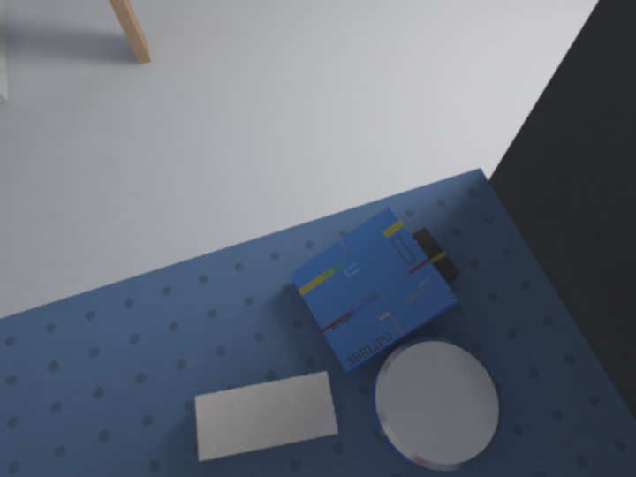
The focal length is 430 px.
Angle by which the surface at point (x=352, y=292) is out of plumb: 71°
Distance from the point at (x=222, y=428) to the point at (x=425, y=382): 5.6 in
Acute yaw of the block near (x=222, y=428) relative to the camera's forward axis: 82°
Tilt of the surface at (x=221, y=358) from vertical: 90°
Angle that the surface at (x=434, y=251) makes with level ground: 0°
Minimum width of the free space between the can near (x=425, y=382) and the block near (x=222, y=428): 1.1 in
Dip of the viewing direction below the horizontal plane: 64°
